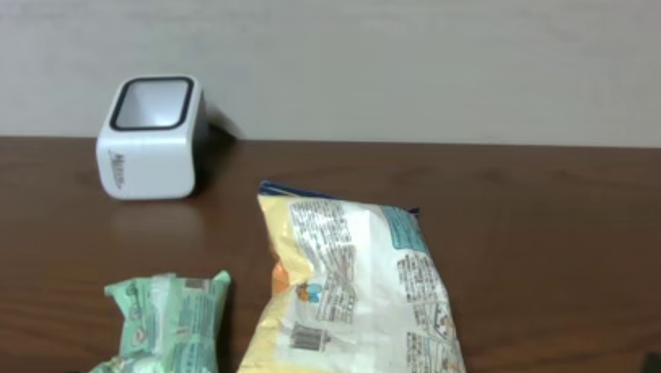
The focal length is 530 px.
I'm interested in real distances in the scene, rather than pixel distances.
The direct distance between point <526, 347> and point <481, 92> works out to 330 millimetres.
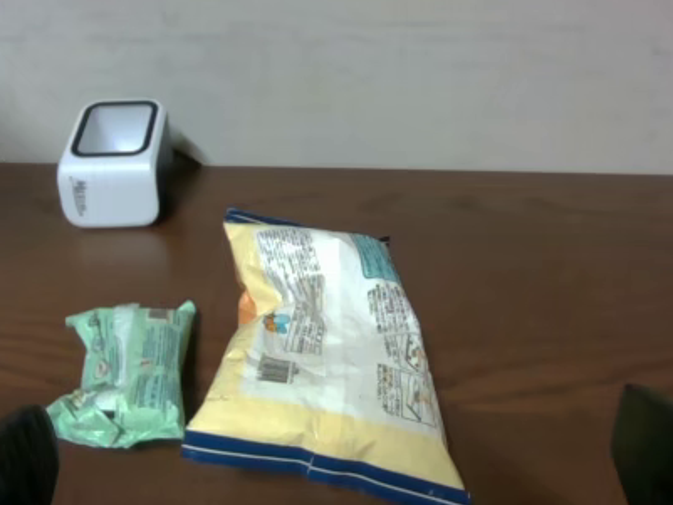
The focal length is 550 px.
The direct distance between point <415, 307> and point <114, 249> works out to 262 millimetres.
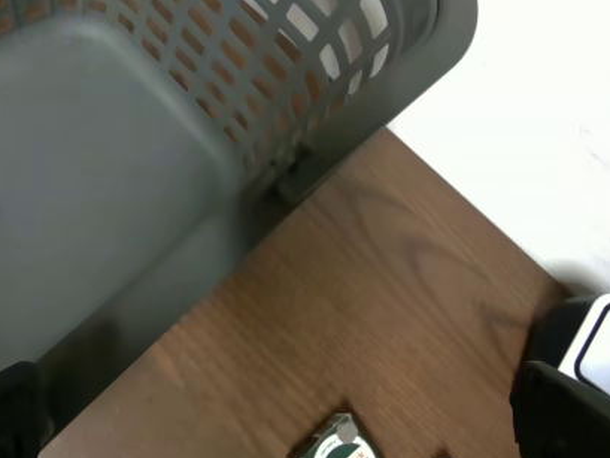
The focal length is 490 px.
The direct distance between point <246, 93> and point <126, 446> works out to 281 millimetres.
